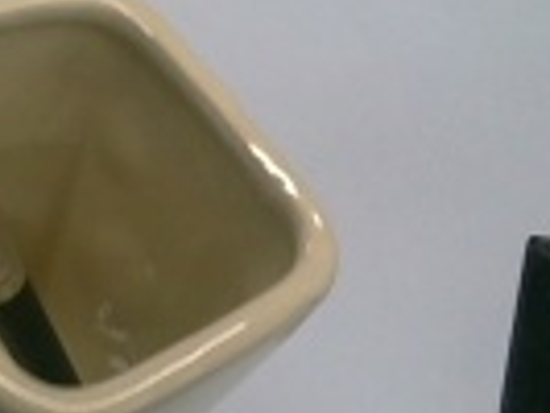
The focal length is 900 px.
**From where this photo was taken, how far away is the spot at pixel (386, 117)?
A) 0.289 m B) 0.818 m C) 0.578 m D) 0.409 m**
D) 0.409 m

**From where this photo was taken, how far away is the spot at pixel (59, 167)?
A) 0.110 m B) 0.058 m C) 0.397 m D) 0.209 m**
D) 0.209 m

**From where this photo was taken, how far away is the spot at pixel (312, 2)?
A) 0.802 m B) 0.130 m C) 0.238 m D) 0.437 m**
D) 0.437 m

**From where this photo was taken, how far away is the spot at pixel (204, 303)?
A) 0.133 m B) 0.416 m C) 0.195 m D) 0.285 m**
C) 0.195 m

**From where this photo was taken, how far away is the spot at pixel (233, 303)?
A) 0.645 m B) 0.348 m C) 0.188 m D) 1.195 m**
C) 0.188 m

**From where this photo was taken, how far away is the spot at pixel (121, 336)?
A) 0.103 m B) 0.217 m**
B) 0.217 m

